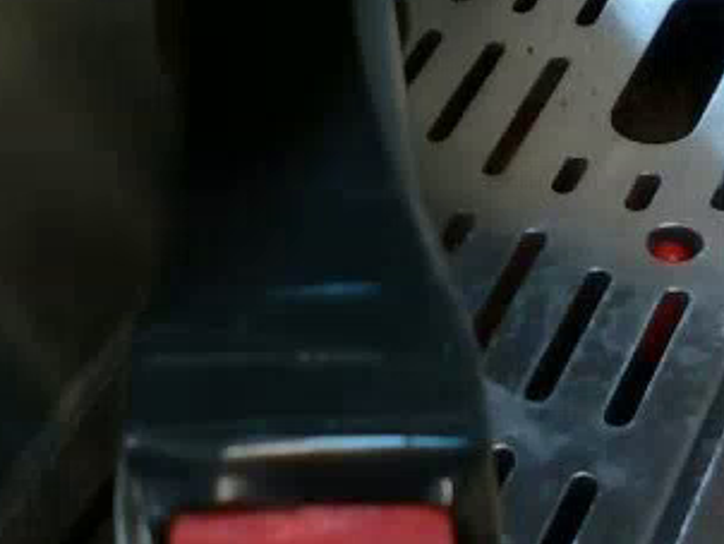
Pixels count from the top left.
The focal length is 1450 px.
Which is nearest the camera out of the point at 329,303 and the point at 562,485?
The point at 329,303 is closer.
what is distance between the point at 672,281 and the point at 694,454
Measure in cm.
approx 4.3 centimetres
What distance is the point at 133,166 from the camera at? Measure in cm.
About 28.3 centimetres.
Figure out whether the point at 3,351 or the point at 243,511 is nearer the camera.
The point at 243,511 is nearer.
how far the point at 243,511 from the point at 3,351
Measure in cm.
Just about 16.9 centimetres.
